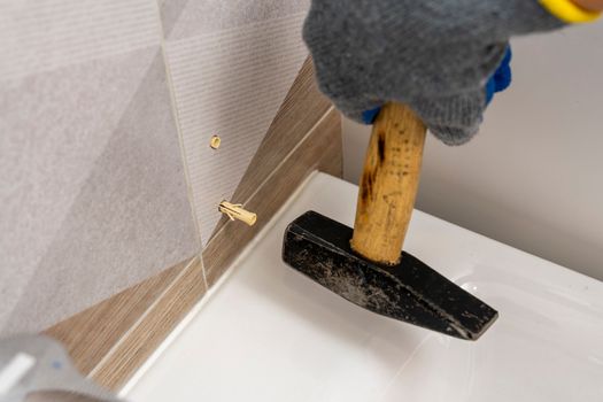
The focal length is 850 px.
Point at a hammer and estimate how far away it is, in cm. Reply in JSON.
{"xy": [384, 238], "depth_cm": 43.7}
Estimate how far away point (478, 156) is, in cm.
52.5
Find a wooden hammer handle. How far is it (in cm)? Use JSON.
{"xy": [388, 184], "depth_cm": 41.6}
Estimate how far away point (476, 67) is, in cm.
34.3
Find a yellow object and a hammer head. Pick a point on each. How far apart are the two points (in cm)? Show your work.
Yellow object: at (237, 213), depth ≈ 45.9 cm
Hammer head: at (381, 283), depth ≈ 44.6 cm
Offset in the image plane ≈ 8.5 cm
Depth offset = 45.9 − 44.6 = 1.3 cm
Distance = √(offset in the image plane² + depth offset²) = √(8.5² + 1.3²) = 8.6 cm
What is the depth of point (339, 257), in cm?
45.4
